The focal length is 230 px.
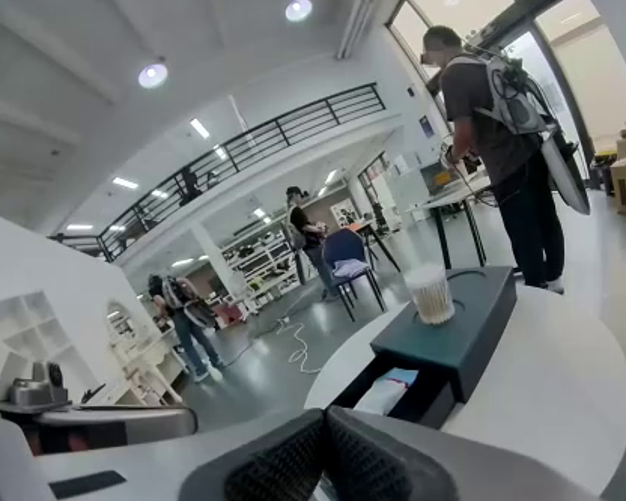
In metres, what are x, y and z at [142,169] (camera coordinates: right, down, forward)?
(-4.319, -2.227, 5.154)

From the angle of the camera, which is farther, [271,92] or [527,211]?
[271,92]

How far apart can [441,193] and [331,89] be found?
5.105m

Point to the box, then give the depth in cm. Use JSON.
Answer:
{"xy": [462, 324], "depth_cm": 26.8}

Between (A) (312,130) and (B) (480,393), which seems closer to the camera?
(B) (480,393)

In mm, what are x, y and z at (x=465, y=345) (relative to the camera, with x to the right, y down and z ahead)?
(190, 111, 232)

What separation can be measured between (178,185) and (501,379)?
19.960 feet

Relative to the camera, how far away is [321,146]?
5.054 meters

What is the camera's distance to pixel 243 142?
5.133 metres

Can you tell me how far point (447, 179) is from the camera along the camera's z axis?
155.1 cm

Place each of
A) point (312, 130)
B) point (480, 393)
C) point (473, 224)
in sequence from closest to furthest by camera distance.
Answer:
point (480, 393) < point (473, 224) < point (312, 130)

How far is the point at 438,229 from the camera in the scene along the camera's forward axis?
67.38 inches

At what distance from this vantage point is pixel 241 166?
516.1 cm

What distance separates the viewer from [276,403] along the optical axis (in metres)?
1.556

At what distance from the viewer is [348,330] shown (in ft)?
6.789

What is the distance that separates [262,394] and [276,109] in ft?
19.174

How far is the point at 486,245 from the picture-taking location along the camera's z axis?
7.214ft

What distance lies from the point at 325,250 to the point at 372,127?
4.160m
